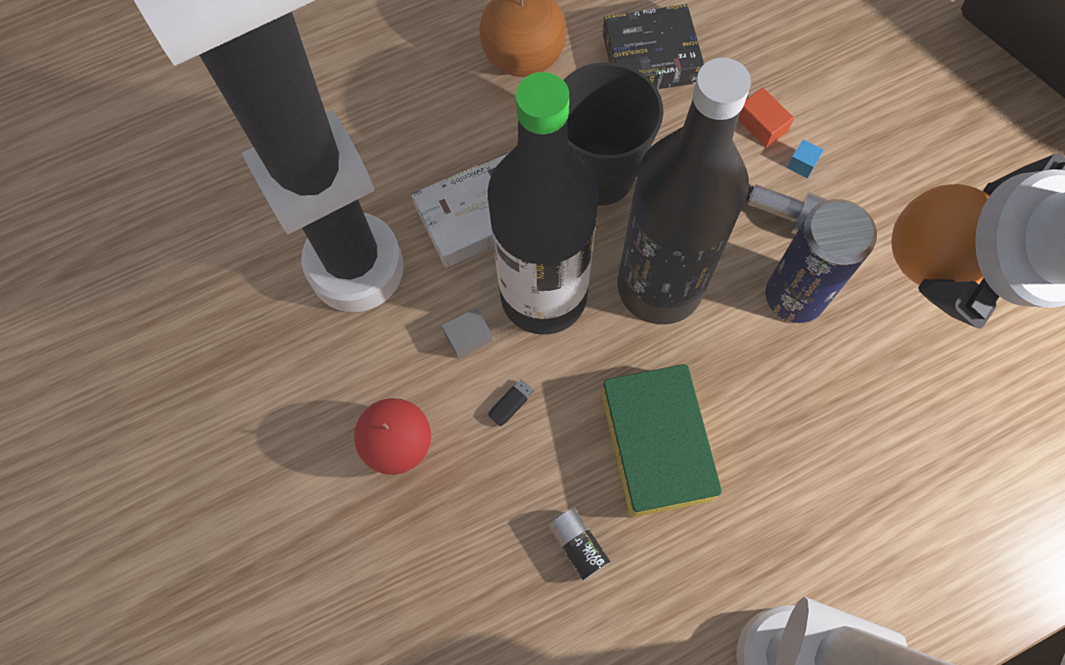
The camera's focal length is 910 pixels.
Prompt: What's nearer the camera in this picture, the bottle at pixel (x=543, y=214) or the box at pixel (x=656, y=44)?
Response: bottle

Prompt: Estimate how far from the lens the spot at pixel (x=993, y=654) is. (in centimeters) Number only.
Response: 69.3

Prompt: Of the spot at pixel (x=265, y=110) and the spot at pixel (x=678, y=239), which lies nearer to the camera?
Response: spot at pixel (x=265, y=110)

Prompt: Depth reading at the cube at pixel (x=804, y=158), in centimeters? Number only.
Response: 81.3

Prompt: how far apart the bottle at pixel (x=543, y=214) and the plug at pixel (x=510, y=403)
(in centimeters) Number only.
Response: 21.4

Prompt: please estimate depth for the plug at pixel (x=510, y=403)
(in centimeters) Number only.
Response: 75.3

